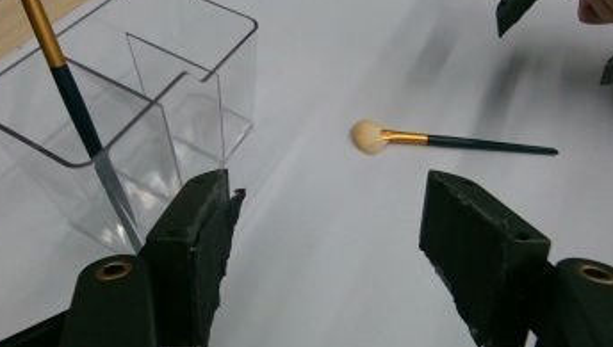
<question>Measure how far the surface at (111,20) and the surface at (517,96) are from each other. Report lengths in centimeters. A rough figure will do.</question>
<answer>32 centimeters</answer>
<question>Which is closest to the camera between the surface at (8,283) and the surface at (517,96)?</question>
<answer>That's the surface at (8,283).</answer>
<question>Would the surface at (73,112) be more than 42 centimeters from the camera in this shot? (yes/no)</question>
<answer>no</answer>
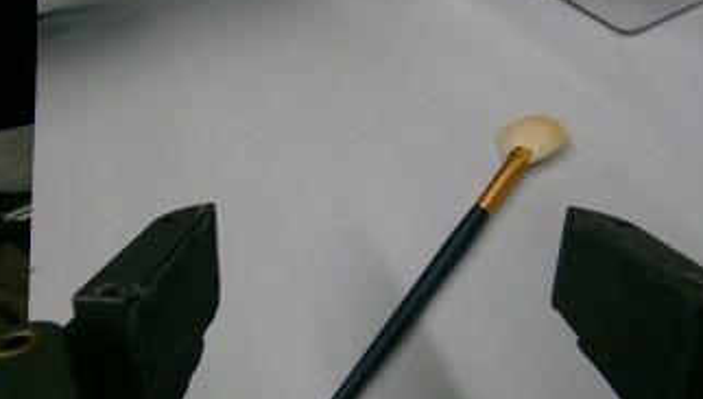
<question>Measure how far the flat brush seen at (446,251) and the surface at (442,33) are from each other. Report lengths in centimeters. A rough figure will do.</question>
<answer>14 centimeters</answer>
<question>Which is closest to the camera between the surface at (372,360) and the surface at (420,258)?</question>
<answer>That's the surface at (372,360).</answer>
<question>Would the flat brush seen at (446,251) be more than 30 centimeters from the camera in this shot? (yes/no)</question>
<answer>no</answer>
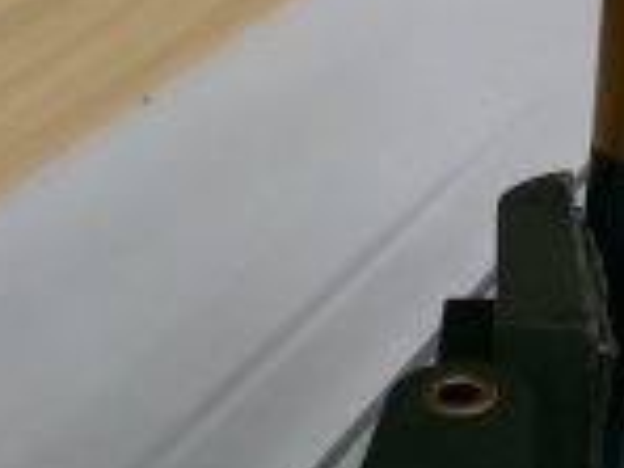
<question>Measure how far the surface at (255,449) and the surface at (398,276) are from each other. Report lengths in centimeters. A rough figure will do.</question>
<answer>6 centimeters</answer>
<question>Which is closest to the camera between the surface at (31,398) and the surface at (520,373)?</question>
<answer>That's the surface at (520,373).</answer>
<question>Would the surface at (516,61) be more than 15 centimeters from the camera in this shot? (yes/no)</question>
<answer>yes</answer>
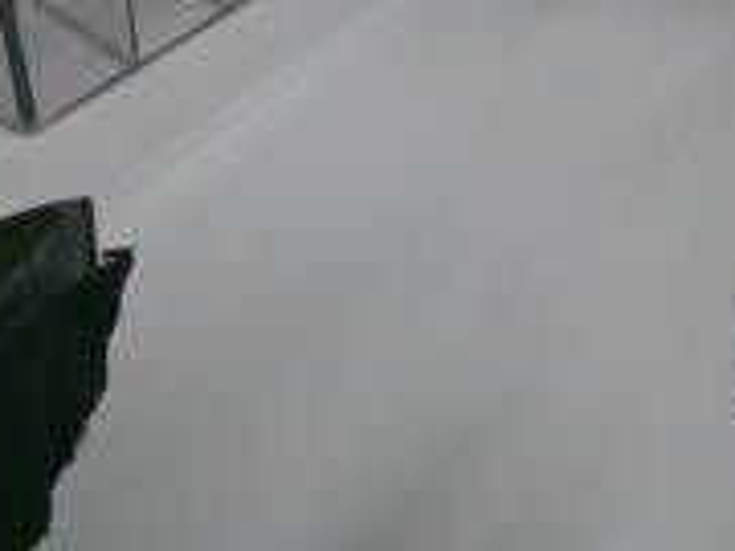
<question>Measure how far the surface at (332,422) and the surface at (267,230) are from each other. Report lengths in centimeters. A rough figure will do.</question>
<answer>6 centimeters</answer>
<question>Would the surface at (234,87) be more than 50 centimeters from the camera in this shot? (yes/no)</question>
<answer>no</answer>
